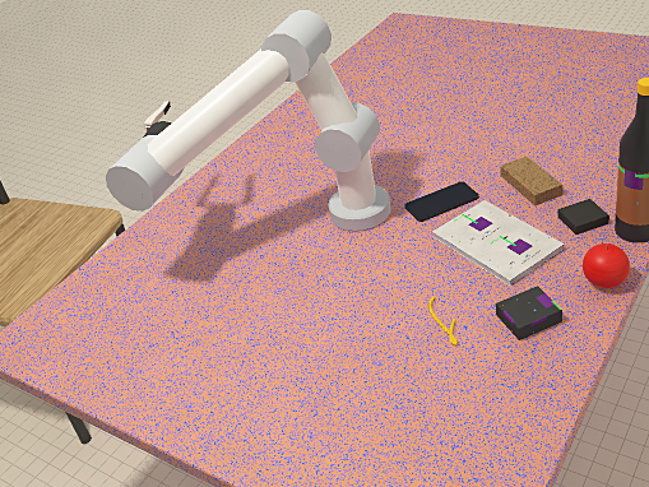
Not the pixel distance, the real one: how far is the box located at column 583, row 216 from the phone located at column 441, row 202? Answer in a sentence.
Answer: The estimated distance from the phone located at column 441, row 202 to the box located at column 583, row 216 is 0.28 meters.
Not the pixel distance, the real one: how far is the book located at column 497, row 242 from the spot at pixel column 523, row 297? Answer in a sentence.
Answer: The estimated distance from the spot at pixel column 523, row 297 to the book located at column 497, row 242 is 0.17 meters.
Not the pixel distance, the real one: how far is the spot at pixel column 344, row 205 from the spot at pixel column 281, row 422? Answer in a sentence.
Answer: The estimated distance from the spot at pixel column 281, row 422 to the spot at pixel column 344, row 205 is 0.50 meters.
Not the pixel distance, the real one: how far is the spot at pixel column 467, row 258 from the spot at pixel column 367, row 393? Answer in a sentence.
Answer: The estimated distance from the spot at pixel column 367, row 393 to the spot at pixel column 467, row 258 is 0.35 meters.
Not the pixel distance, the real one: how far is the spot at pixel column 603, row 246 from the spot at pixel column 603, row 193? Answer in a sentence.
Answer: The estimated distance from the spot at pixel column 603, row 193 to the spot at pixel column 603, row 246 is 0.26 meters.
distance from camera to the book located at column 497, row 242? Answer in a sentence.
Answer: In this image, the depth of the book located at column 497, row 242 is roughly 1.43 meters.
